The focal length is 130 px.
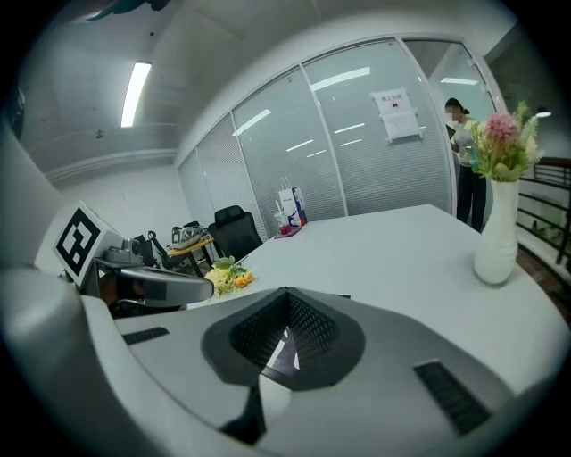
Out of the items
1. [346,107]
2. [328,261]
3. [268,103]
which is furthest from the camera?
[268,103]

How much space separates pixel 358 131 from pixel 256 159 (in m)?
1.23

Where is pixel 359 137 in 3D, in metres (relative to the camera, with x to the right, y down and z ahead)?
(0.657, -0.797, 1.030)

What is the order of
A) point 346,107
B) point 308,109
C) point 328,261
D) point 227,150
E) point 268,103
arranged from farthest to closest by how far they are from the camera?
point 227,150, point 268,103, point 308,109, point 346,107, point 328,261

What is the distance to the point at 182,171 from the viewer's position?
276.5cm

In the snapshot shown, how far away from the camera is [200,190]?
2.54 metres

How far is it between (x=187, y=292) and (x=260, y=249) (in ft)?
2.08

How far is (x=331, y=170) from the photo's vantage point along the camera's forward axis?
1.26 metres

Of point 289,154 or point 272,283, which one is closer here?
point 272,283

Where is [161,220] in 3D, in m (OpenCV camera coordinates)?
(-3.163, -0.112, 2.665)

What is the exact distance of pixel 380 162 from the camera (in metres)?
1.02

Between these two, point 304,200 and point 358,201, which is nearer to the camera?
point 358,201

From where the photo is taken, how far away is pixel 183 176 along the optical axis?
2.78 metres

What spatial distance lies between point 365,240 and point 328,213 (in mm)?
952

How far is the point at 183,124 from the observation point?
215.7 cm

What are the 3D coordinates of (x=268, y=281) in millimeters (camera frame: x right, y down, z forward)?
(-62, 190, 426)

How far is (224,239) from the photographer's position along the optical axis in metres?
1.43

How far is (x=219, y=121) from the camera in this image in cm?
171.2

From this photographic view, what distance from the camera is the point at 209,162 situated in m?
2.12

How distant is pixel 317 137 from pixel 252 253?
125.5 centimetres

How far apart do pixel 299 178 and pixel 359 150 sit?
0.68 metres

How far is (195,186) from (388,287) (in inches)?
134.08

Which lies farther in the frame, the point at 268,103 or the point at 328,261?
the point at 268,103
